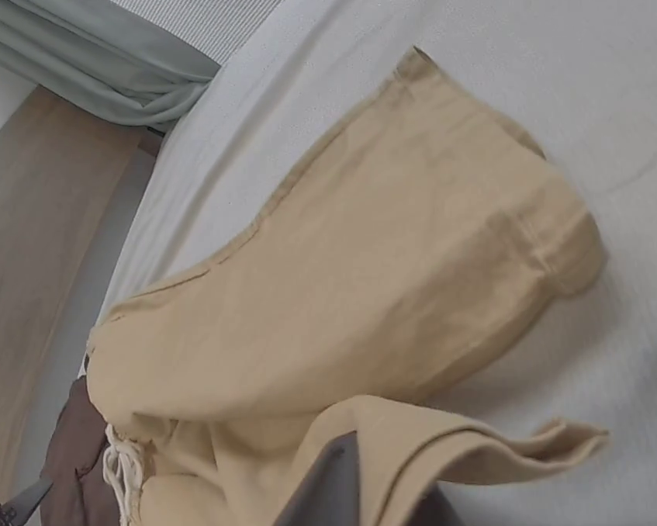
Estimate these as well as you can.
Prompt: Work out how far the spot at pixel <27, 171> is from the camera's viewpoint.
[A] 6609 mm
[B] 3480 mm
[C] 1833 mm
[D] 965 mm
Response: D

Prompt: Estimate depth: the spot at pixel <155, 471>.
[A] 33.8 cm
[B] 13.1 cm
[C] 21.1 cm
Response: A

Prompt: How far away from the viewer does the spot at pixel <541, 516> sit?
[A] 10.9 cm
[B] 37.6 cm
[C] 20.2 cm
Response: A

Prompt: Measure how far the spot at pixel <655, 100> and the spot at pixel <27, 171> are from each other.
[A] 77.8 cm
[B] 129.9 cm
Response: B

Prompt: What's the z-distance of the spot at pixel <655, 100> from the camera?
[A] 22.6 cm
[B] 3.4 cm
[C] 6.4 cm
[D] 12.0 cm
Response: D

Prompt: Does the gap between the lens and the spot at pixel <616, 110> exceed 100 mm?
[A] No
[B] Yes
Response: B

